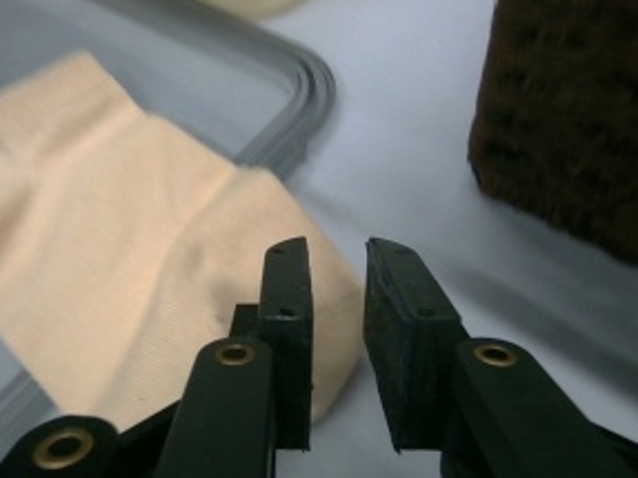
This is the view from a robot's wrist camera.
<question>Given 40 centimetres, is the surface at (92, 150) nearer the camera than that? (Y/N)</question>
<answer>Y</answer>
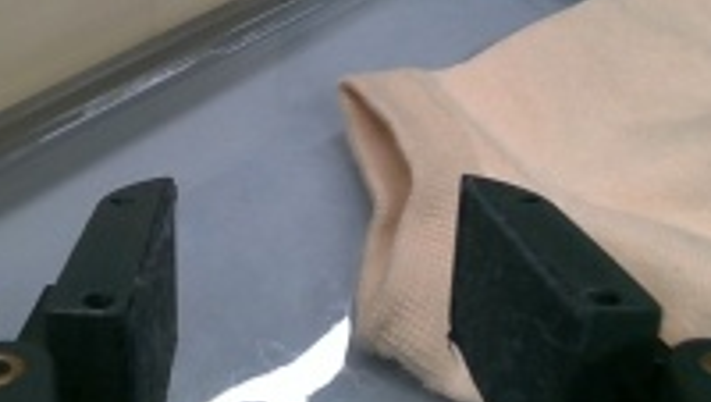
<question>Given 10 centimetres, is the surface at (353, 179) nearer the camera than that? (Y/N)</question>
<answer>N</answer>
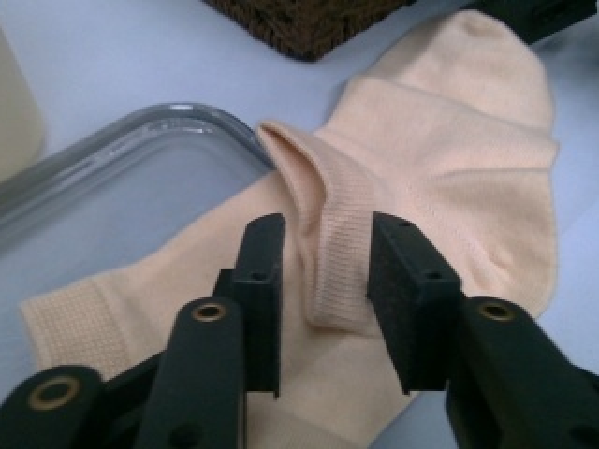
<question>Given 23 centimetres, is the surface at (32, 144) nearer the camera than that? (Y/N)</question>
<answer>Y</answer>
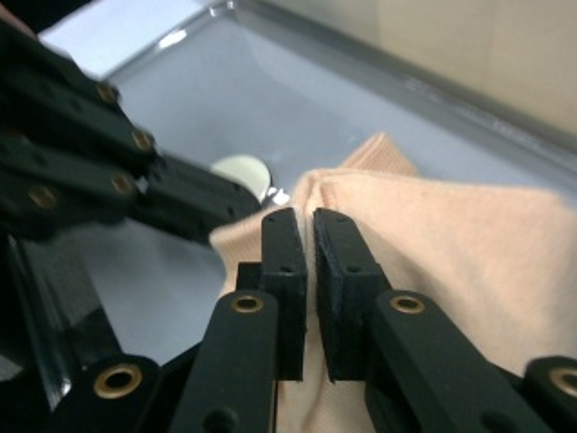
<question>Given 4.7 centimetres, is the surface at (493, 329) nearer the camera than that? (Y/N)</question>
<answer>N</answer>
